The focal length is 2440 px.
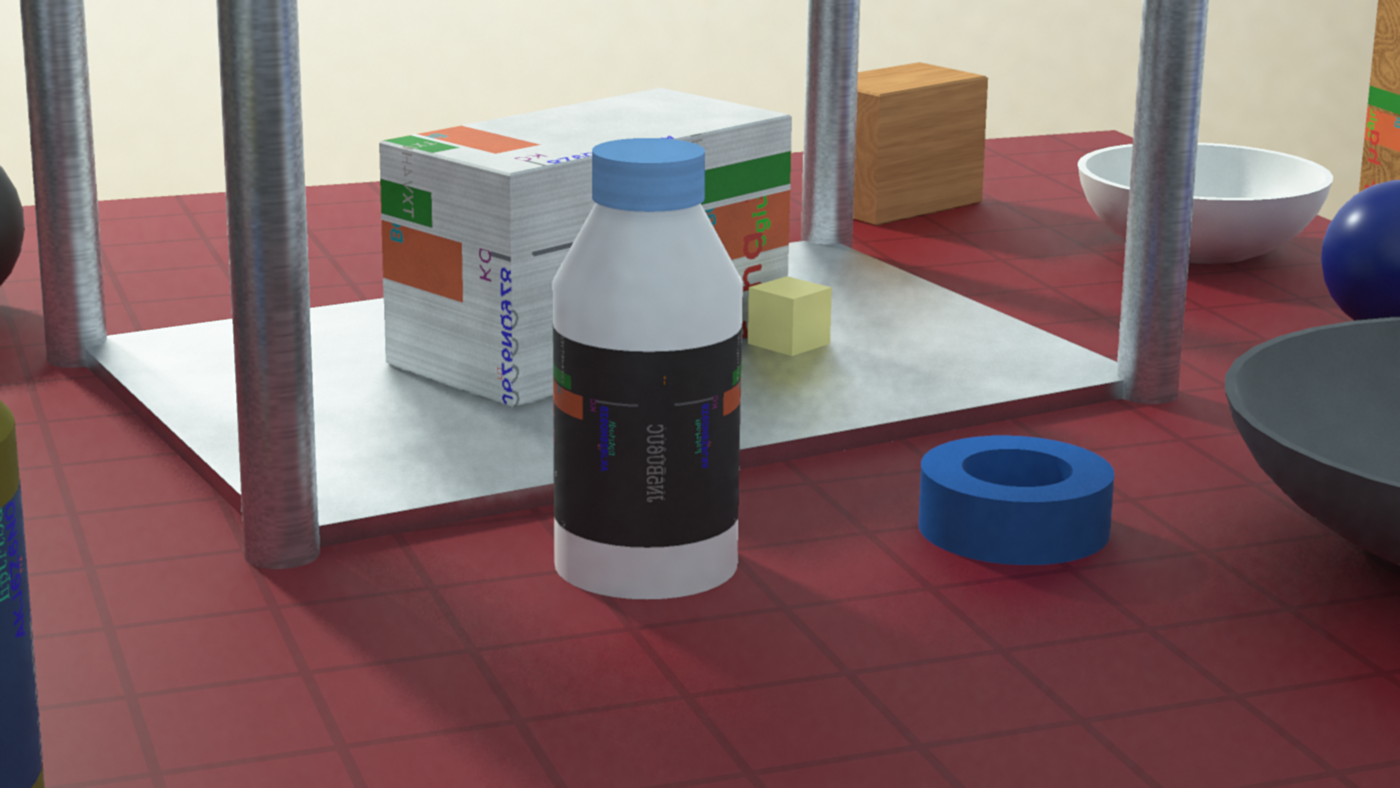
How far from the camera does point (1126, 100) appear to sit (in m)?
3.267

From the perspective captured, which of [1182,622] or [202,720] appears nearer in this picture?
[202,720]

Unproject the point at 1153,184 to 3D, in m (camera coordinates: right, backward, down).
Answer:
(0.148, -0.799, -0.069)

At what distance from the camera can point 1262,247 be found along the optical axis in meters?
0.978

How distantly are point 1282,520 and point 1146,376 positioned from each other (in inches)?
4.31

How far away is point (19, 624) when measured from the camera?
20.09 inches

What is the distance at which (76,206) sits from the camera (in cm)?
82.8

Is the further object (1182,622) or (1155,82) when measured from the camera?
(1155,82)

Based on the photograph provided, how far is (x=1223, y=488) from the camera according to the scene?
746mm

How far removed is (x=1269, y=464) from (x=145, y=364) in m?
0.380

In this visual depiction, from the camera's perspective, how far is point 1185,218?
804 mm

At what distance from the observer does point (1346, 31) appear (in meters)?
3.243

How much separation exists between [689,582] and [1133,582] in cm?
12.3

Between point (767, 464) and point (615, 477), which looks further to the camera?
point (767, 464)

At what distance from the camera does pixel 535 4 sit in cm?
321.0

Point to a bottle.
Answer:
(647,382)

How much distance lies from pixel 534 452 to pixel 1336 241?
1.057 ft

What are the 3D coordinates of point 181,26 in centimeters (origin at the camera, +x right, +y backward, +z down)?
(-68.2, -321.0, -48.3)

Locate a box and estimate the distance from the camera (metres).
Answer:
(526, 210), 0.772 metres
